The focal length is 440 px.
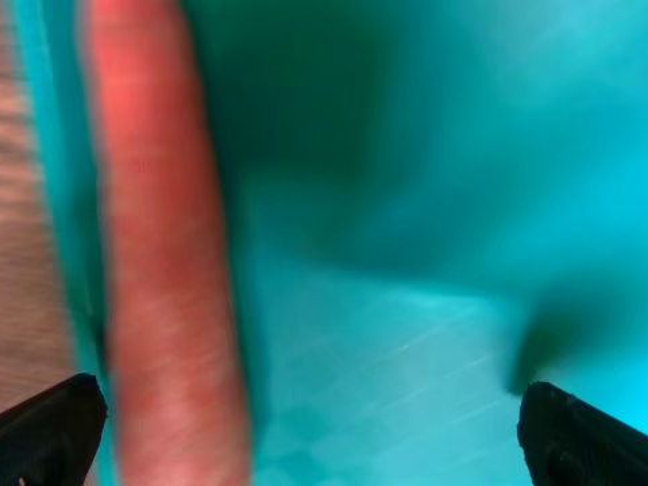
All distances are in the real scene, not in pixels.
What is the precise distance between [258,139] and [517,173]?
5.0 cm

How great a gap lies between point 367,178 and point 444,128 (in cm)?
1.7

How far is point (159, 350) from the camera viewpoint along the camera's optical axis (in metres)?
0.09

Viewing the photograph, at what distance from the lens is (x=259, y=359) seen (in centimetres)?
11.0

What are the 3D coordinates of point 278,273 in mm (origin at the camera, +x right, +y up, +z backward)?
(-10, -7, -99)

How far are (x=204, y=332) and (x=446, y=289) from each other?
0.05m

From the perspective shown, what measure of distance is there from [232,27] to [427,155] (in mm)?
43

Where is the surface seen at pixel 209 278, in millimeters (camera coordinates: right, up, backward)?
(-23, -7, -87)

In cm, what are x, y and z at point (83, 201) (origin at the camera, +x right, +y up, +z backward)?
(-5.1, 0.9, -9.1)

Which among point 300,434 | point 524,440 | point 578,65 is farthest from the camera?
point 300,434

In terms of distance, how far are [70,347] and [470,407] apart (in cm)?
10.7

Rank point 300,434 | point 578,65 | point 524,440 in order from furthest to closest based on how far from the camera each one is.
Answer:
point 300,434
point 524,440
point 578,65

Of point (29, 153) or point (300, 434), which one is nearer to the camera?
point (29, 153)

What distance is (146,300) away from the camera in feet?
0.27

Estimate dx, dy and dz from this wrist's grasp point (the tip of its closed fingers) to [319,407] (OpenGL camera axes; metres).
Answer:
(0.002, -0.009, -0.019)

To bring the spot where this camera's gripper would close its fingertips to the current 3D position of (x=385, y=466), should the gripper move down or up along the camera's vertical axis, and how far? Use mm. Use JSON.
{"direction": "down", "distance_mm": 27}

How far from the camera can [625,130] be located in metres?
0.08

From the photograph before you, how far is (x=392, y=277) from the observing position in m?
0.10

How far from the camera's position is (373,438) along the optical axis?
116mm

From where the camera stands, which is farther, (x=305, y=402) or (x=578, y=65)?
(x=305, y=402)

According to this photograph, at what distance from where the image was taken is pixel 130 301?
0.08 meters

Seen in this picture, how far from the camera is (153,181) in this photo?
0.08m

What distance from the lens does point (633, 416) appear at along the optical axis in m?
0.10

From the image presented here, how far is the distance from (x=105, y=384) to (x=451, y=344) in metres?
0.08

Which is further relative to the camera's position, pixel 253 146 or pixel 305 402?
pixel 305 402

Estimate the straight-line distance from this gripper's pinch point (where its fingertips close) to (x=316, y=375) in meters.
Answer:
0.01

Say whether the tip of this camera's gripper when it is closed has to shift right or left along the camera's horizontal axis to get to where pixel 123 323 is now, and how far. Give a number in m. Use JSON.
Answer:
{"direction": "left", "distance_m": 0.036}
